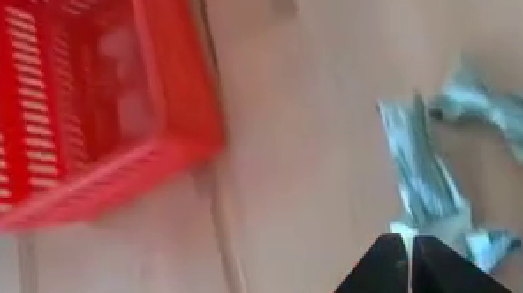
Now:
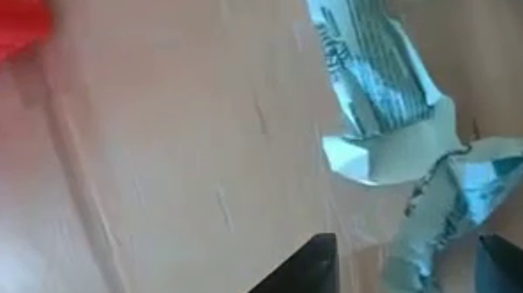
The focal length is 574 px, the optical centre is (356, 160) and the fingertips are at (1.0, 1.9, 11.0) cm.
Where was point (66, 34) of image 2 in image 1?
[231, 151]
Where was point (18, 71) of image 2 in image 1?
[196, 174]
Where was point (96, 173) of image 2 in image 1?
[240, 243]
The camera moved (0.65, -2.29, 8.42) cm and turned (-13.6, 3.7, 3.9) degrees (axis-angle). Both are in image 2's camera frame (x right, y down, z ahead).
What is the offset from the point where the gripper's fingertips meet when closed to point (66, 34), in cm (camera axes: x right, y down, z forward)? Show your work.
In image 1: (231, 151)
Lens distortion: small
Without the rotation = (231, 151) rotated by (13.6, -3.7, -3.9) degrees = (182, 21)
Parallax in x = 182 - 66 = 116 px
Pixels from centre = 182 - 356 = -174 px
Depth = (focal length · move right - pixels from centre · move ahead) / parallax = (574 · 0.65 - (-174) · 8.42) / 116 = (373.1 - (-1465.08)) / 116 = 1838.18 / 116 = 15.8 cm
Right of the camera = (x - centre x) · depth / focal length = (66 - 356) · 15.8 / 574 = -8.0 cm
Down from the camera = (y - centre y) · depth / focal length = (34 - 160) · 15.8 / 574 = -3.5 cm
Offset = (right, down, depth) - fingertips = (-8.0, -3.5, 15.8) - (1.0, 1.9, 11.0) = (-9.0, -5.4, 4.8) cm
Between the fingers? no
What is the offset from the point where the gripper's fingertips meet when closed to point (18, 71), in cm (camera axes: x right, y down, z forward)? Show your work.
In image 1: (196, 174)
Lens distortion: small
Without the rotation = (196, 174) rotated by (13.6, -3.7, -3.9) degrees = (148, 48)
Parallax in x = 148 - 18 = 130 px
Pixels from centre = 148 - 356 = -208 px
Depth = (focal length · move right - pixels from centre · move ahead) / parallax = (574 · 0.65 - (-208) · 8.42) / 130 = (373.1 - (-1751.36)) / 130 = 2124.46 / 130 = 16.3 cm
Right of the camera = (x - centre x) · depth / focal length = (18 - 356) · 16.3 / 574 = -9.6 cm
Down from the camera = (y - centre y) · depth / focal length = (71 - 160) · 16.3 / 574 = -2.5 cm
Offset = (right, down, depth) - fingertips = (-9.6, -2.5, 16.3) - (1.0, 1.9, 11.0) = (-10.6, -4.4, 5.3) cm
Between the fingers? no
